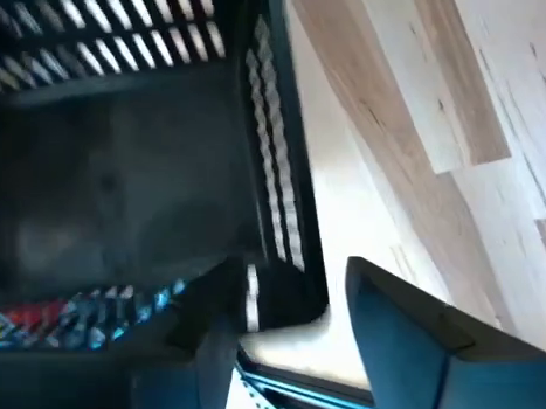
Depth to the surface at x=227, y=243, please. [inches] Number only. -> 9.0
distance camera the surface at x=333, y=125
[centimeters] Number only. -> 27.7
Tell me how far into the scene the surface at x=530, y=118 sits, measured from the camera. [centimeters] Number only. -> 19.9
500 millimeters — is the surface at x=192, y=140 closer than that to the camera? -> Yes.
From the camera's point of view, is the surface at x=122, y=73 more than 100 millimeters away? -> Yes.
